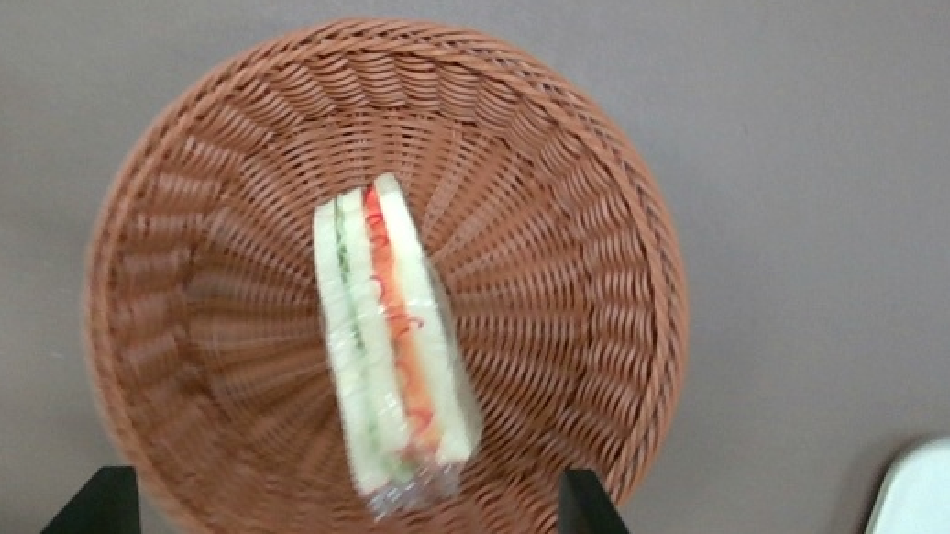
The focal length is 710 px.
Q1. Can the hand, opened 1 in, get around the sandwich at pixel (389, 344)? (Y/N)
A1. N

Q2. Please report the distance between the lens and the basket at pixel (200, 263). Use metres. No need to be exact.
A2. The depth is 0.39 m.

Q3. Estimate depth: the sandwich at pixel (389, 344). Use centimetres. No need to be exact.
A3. Its depth is about 30 cm.

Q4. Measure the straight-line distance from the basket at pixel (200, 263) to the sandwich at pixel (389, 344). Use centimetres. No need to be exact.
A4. roughly 14 cm

